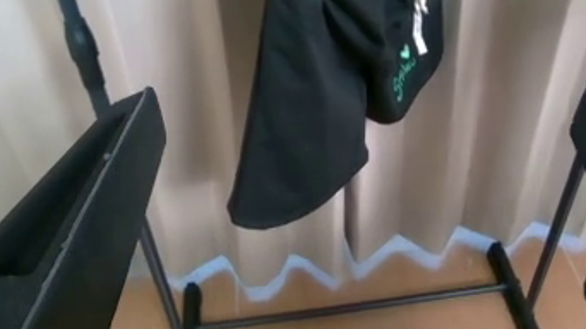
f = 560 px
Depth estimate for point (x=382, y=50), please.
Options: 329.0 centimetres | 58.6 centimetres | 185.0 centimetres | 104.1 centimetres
58.6 centimetres
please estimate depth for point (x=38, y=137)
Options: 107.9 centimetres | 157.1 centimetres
107.9 centimetres
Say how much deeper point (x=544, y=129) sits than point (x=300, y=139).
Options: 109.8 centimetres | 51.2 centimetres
51.2 centimetres
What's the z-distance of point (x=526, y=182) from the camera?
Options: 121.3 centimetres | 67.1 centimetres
121.3 centimetres
